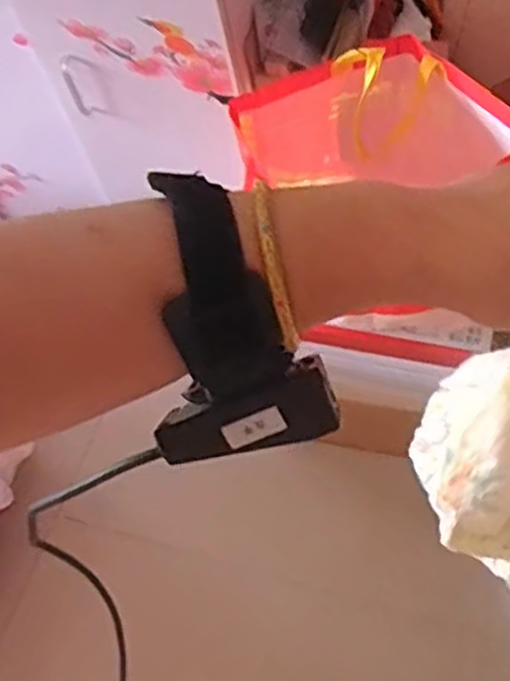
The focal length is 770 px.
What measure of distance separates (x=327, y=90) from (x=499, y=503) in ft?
2.112

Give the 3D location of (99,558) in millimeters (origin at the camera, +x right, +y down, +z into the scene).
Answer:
(-309, 439, 1628)

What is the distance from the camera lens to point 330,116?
0.980m

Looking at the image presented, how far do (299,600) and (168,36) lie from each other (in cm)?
118.8

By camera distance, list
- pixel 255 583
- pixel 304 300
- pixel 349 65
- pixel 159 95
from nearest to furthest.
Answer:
pixel 304 300 → pixel 349 65 → pixel 159 95 → pixel 255 583

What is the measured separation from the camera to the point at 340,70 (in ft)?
2.984

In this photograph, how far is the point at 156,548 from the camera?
5.387ft

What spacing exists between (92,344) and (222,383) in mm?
49

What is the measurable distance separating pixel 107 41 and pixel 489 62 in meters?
0.554

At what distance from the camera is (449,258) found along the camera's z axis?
26.7 cm

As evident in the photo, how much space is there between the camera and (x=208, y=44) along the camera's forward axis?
95.4 centimetres

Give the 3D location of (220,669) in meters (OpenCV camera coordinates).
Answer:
(-0.068, 0.693, 1.682)

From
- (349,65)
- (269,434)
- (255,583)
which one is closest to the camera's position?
(269,434)

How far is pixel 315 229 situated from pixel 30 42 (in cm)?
97.8

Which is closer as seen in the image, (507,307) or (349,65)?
(507,307)

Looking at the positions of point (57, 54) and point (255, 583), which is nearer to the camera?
point (57, 54)

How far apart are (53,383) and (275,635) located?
4.950ft

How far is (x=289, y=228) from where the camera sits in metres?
0.265

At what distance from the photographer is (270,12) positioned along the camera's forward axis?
1.013m

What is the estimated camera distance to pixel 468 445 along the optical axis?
44.3 centimetres

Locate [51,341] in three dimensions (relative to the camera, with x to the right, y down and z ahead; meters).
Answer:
(-0.069, 0.000, 0.275)

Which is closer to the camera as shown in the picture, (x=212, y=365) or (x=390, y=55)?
(x=212, y=365)

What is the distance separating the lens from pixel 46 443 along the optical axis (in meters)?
1.473
